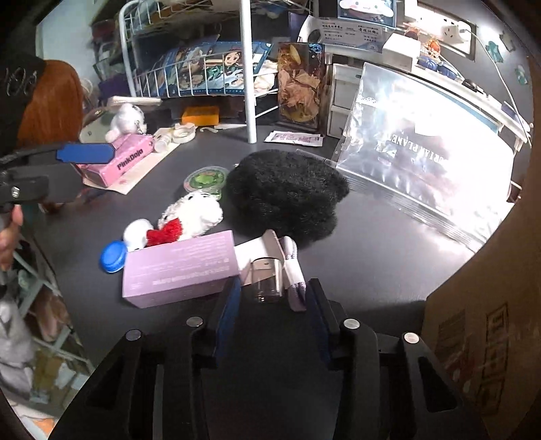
Question: I'm about to grab the black fuzzy pouch. How wide is it?
1: 3.7 in 2: 2.0 in
Answer: 1: 3.7 in

Question: Kindly provide the distance between the black fuzzy pouch at (286, 193) and the lilac box at (179, 267).
1: 3.5 in 2: 1.6 in
Answer: 1: 3.5 in

Question: I'd like the distance from the camera to the green jelly cup.
1: 11.0 in 2: 22.4 in 3: 15.7 in 4: 7.7 in
Answer: 4: 7.7 in

Question: Of the black fuzzy pouch and the lilac box, which has the smaller depth?
1: the black fuzzy pouch 2: the lilac box
Answer: 2: the lilac box

